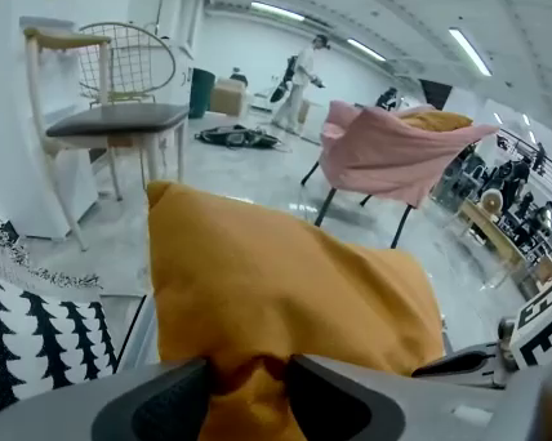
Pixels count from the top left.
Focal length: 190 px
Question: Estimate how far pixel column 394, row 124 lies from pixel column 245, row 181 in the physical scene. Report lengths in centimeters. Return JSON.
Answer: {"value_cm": 86}

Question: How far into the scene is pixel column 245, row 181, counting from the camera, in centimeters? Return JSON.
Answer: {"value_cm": 126}

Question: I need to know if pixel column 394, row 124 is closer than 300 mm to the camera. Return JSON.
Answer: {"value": false}

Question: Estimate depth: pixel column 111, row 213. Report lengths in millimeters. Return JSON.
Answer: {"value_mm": 693}

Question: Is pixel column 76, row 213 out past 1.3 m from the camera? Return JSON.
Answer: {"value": false}

